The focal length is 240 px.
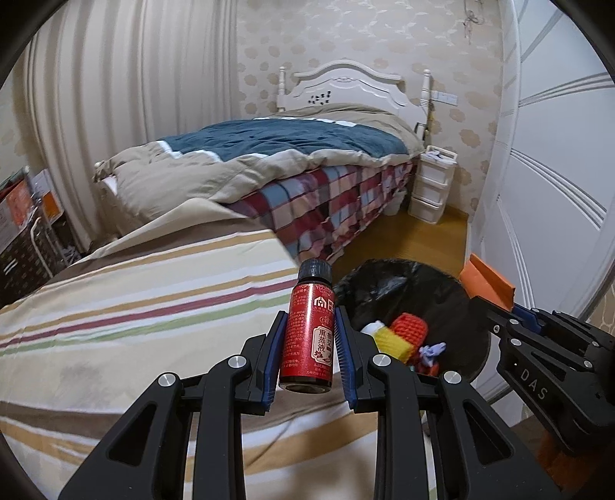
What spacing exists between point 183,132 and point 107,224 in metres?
1.052

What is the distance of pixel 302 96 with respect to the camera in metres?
2.041

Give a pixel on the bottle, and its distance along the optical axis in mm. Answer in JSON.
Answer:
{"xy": [309, 335], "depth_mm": 98}

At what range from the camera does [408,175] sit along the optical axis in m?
1.609

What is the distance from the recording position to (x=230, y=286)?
0.263 meters

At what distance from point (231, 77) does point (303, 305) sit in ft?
8.734

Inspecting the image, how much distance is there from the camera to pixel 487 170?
1.411 m

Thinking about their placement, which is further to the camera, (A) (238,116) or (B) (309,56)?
(A) (238,116)

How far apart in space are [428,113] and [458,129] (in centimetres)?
28.9

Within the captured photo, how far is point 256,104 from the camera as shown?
87.72 inches

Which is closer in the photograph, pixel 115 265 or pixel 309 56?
pixel 115 265

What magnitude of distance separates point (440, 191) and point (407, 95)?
90.3 cm

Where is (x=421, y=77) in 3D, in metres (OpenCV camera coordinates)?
(0.947, -1.513, 1.371)

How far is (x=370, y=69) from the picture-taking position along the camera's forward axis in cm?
152.9

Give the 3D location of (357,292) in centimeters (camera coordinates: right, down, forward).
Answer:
(8.3, 5.8, 39.7)

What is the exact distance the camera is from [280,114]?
2.063 m

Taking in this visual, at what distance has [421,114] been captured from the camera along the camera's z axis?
153.2 centimetres

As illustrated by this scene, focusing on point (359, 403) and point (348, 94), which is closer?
point (359, 403)
